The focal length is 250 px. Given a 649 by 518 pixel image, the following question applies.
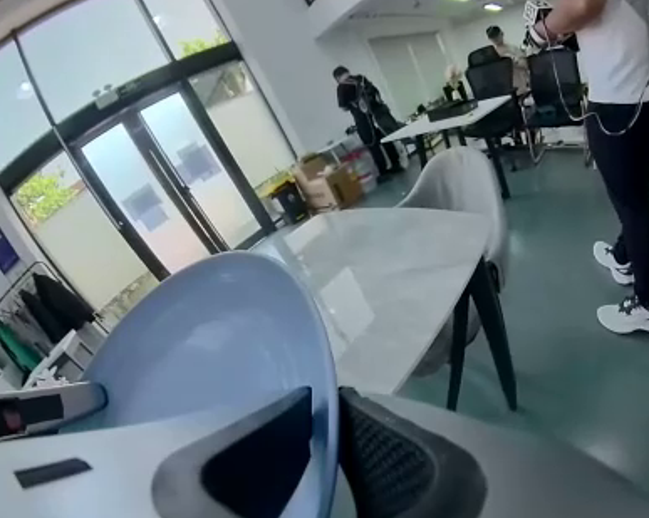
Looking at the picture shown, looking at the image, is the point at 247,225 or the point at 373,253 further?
the point at 247,225

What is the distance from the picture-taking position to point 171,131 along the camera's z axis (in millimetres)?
2711

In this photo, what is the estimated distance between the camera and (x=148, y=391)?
14.8cm

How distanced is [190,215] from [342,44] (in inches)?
143.21

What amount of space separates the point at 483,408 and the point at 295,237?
0.88 meters

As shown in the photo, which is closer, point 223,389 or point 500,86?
point 223,389

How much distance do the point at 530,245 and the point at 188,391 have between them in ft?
5.38

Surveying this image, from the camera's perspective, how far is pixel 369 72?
3.87 m

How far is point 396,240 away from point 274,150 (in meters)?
3.46

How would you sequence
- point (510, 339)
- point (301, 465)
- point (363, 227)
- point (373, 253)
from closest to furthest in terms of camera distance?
point (301, 465) → point (373, 253) → point (363, 227) → point (510, 339)

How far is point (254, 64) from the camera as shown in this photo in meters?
2.94

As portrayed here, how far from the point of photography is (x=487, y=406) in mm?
717

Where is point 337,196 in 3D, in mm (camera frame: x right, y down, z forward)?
(158, -738, 2968)

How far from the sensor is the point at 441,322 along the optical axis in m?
0.30

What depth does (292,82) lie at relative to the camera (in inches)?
125.03

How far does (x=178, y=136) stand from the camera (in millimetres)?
2766

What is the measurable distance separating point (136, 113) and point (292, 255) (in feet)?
10.75

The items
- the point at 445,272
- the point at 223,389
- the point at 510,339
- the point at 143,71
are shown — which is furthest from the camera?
the point at 143,71

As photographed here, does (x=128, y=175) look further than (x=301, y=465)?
Yes

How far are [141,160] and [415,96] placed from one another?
16.833 ft

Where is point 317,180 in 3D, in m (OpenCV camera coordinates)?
(-0.082, -0.950, 2.988)

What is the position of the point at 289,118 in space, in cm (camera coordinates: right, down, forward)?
(-48.8, -194.8, 324.8)

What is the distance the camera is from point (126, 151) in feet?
8.05
